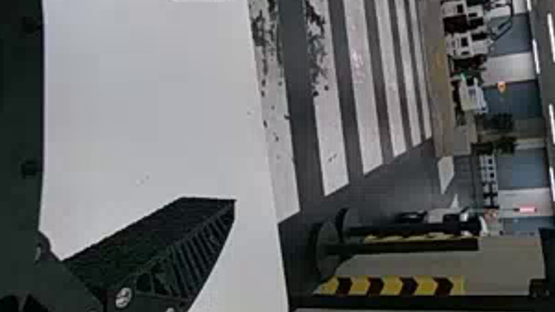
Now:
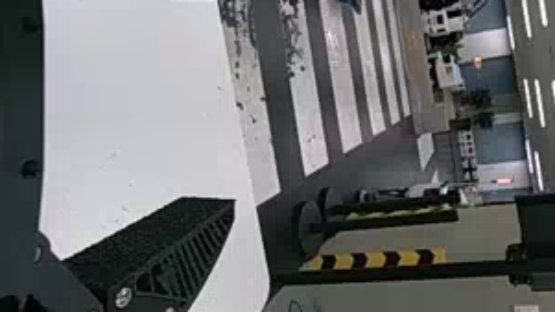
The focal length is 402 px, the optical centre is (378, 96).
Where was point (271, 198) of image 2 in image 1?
[291, 216]
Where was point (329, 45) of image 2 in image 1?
[353, 65]
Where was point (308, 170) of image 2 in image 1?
[328, 190]
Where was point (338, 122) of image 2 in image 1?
[359, 142]
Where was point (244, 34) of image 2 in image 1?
[271, 52]
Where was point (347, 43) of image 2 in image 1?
[371, 64]
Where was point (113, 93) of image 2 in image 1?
[148, 117]
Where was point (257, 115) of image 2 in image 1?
[280, 133]
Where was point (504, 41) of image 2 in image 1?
[528, 65]
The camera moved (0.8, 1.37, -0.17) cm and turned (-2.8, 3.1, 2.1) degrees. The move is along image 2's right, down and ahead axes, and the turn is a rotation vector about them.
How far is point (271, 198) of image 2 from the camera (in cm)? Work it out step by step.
Same point in image 1: (291, 216)
Lens distortion: small
Without the rotation = (291, 216) rotated by (2.8, -3.1, -2.1) degrees = (273, 200)
Disparity in x = 273 - 271 = 2 px, too small to triangulate
Depth ≈ 205.1 cm
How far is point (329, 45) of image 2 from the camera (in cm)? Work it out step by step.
Same point in image 1: (353, 65)
Lens distortion: small
Without the rotation = (353, 65) rotated by (2.8, -3.1, -2.1) degrees = (329, 46)
Disparity in y = 46 - 45 = 1 px, too small to triangulate
Depth ≈ 323.3 cm
